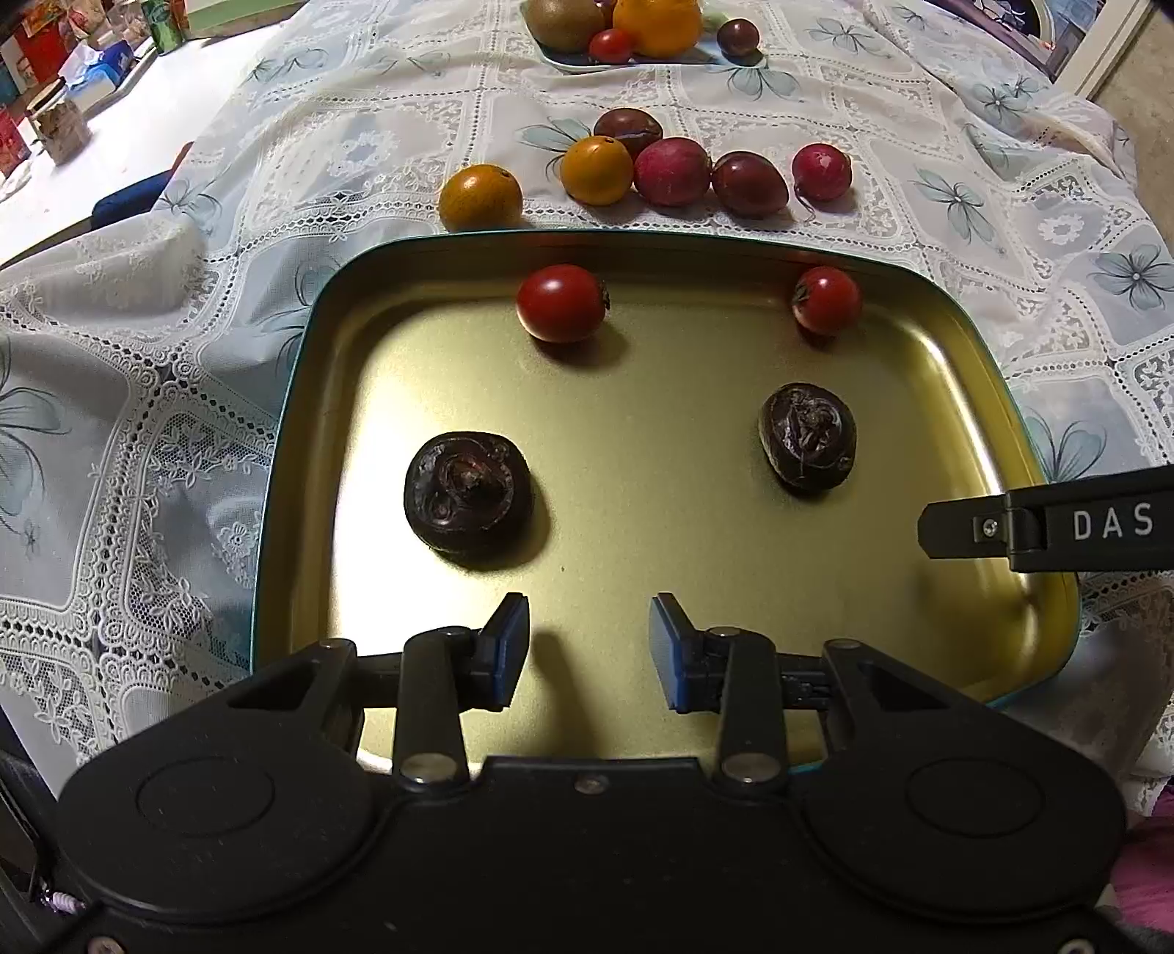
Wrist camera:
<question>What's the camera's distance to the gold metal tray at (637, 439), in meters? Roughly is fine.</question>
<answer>0.22 m from the camera.</answer>
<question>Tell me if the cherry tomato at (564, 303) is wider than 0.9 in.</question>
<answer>yes</answer>
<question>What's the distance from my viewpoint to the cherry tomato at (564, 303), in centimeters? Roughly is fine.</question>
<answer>Depth: 21 cm.</answer>
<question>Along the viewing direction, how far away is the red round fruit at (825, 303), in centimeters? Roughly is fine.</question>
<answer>Maybe 23 cm.</answer>
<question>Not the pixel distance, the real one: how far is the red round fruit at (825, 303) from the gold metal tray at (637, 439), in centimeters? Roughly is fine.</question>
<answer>It's about 11 cm.</answer>
